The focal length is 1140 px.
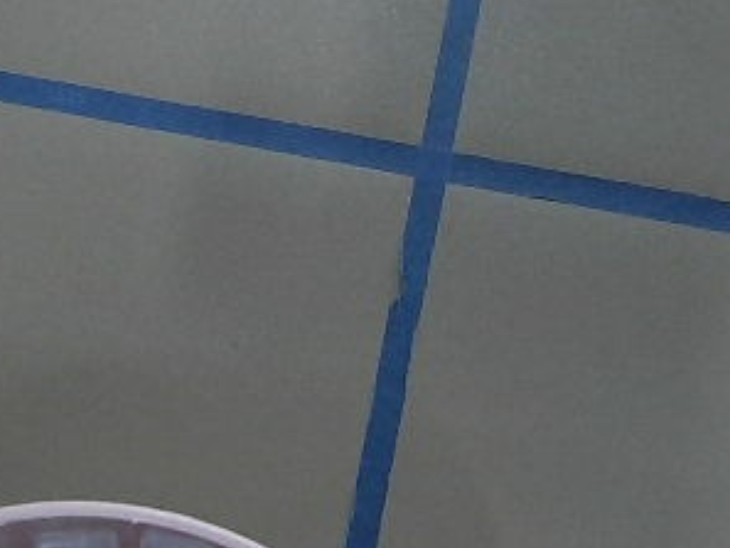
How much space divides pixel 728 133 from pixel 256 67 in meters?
0.15

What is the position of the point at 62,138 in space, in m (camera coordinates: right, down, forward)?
(-0.099, -0.044, 0.365)

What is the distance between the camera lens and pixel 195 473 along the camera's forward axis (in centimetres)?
35.6

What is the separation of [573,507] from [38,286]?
0.598 ft

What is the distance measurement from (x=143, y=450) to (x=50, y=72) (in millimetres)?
128

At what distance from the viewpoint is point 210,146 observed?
365 millimetres

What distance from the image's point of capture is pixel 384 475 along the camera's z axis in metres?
0.36

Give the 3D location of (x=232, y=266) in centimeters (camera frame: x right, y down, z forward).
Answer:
(-4.3, -0.2, 36.2)

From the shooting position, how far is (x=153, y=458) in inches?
14.01

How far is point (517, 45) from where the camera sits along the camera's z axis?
0.37 metres

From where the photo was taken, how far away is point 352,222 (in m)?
0.36

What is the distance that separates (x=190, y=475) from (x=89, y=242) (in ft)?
0.27

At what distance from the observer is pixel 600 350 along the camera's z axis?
1.183 ft

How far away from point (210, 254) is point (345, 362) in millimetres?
55

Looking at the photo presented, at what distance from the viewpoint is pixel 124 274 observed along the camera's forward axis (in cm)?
36.1

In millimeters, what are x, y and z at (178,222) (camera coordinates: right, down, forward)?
(-60, -17, 363)

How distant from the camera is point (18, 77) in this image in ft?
1.20

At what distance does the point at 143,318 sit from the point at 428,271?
0.302ft
